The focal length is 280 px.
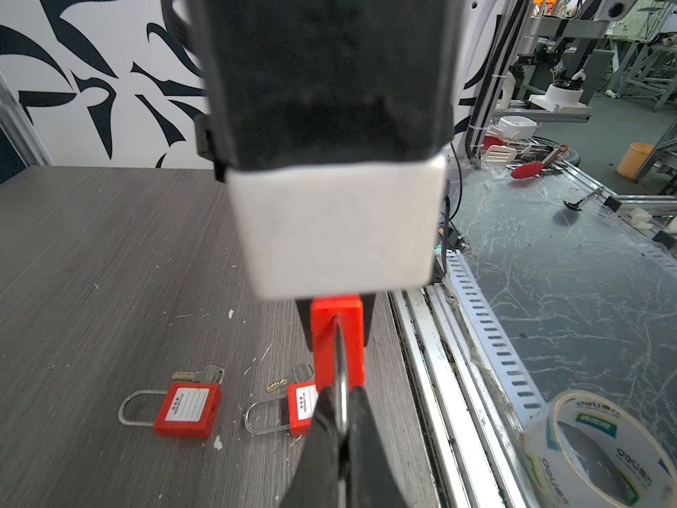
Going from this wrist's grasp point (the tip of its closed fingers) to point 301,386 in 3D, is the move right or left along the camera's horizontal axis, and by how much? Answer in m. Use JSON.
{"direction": "left", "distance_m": 0.037}

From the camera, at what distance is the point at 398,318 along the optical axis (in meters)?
0.381

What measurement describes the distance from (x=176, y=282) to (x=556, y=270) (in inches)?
22.55

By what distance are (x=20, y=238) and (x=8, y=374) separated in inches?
9.84

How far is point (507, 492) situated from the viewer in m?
0.251

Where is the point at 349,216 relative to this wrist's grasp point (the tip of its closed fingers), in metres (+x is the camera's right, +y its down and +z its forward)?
(0.002, -0.052, -0.057)

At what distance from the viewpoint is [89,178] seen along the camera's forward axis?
1.900 feet

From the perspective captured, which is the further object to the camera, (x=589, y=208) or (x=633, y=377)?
(x=589, y=208)

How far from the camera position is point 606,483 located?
9.97 inches

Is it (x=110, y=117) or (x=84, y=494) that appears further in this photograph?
(x=110, y=117)

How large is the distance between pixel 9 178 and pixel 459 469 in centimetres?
88.4

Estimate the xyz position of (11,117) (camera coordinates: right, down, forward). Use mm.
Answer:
(-674, -263, 578)

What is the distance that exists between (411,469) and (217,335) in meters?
0.243

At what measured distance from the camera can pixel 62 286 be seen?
15.01 inches

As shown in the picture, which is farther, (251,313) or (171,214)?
(171,214)

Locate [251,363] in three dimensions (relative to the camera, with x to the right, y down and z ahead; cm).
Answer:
(-9.7, 11.4, 32.1)

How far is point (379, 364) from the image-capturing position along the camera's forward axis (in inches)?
12.94

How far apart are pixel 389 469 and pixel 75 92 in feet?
2.752

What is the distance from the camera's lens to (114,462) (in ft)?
0.829

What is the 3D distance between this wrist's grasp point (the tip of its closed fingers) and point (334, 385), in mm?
16

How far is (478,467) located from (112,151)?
34.19 inches

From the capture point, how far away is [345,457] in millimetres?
71

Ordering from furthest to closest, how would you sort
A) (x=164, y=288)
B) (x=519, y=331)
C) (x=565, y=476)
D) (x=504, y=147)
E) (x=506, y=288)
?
(x=504, y=147) > (x=506, y=288) > (x=164, y=288) > (x=519, y=331) > (x=565, y=476)

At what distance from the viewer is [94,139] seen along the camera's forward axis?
2.101 feet

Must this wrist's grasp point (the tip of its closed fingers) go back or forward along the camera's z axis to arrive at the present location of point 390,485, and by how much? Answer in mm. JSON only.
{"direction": "back", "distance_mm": 36}

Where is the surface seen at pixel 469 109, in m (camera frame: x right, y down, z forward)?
(0.301, -0.311, 0.640)

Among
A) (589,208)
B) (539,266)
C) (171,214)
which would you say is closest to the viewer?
(539,266)
